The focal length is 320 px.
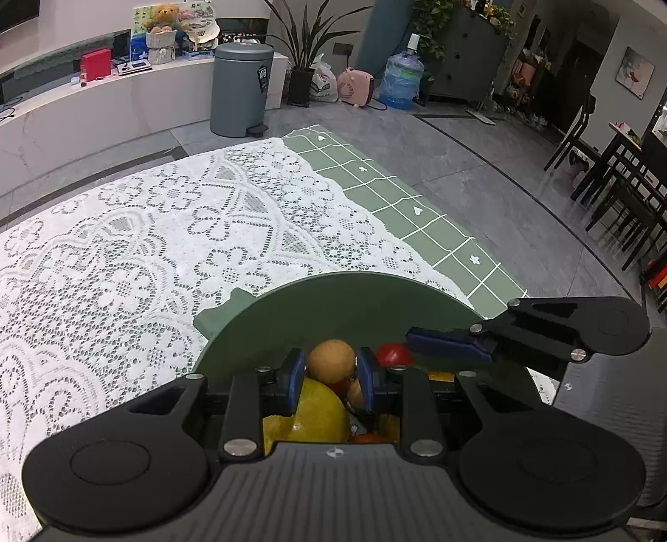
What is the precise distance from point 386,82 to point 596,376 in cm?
229.5

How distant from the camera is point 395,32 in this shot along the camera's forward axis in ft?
6.011

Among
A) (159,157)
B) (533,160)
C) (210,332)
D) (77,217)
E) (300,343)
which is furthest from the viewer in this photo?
(533,160)

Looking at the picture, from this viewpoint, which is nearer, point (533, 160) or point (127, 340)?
point (127, 340)

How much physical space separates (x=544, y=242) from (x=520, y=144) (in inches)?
67.89

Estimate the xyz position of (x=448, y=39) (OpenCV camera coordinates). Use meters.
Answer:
(0.891, -1.806, 1.855)

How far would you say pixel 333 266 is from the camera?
0.968 feet

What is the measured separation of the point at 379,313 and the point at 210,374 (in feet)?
0.363

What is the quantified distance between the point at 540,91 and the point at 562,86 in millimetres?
555

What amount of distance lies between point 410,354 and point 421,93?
2.510 m

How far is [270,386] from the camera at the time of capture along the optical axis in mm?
104

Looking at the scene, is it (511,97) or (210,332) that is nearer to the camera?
(210,332)

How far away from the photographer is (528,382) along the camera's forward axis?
15.9 cm

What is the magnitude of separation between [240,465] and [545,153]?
12.036ft

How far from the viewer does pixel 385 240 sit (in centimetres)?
33.9

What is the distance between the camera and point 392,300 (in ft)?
0.638

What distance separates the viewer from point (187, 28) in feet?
3.380

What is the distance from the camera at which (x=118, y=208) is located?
0.285 meters

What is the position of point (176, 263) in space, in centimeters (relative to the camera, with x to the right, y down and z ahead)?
(-14.0, -0.8, 25.9)

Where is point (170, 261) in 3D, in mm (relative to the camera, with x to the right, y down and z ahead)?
(-146, -9, 258)

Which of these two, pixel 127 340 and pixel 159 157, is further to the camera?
pixel 159 157

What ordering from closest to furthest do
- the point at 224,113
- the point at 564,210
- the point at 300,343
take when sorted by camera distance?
the point at 300,343, the point at 224,113, the point at 564,210

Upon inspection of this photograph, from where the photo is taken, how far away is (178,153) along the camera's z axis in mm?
1116
